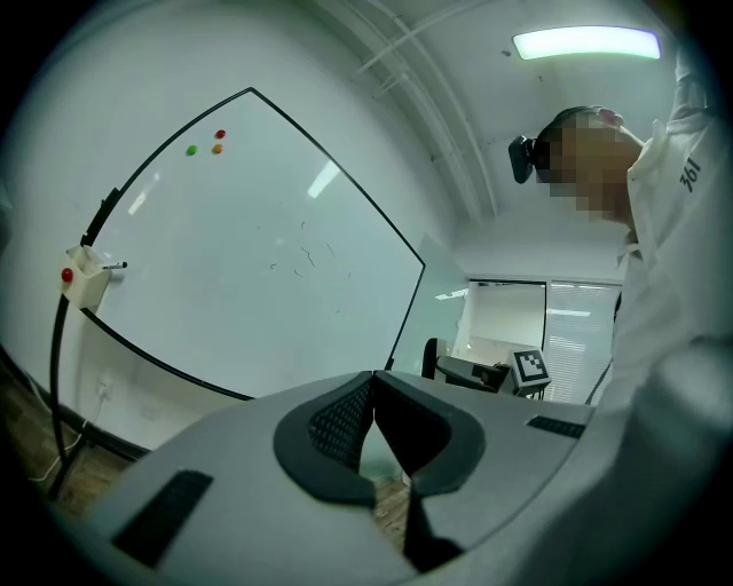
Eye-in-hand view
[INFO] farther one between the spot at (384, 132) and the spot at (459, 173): The spot at (459, 173).
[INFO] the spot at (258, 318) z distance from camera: 0.5 m.
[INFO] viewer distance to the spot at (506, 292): 2.1 m.
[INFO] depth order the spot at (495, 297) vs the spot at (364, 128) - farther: The spot at (495, 297).
